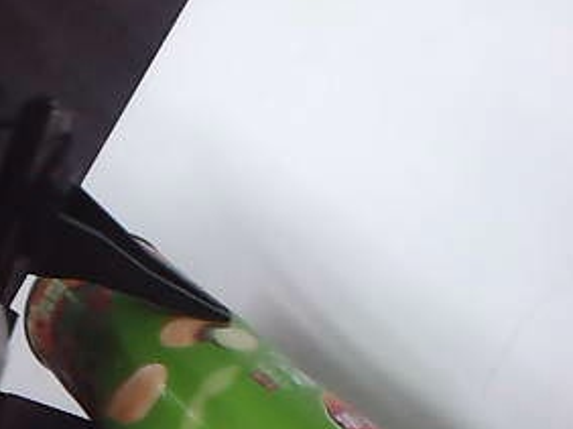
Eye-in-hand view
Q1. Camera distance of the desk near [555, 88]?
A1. ~39.8 cm

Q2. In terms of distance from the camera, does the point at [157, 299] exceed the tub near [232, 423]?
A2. Yes

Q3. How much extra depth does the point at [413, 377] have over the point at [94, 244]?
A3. ~7.3 cm

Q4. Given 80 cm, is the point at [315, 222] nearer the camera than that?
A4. Yes

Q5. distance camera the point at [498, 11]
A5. ~43.3 cm

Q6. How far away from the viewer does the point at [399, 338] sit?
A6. ~41.3 cm

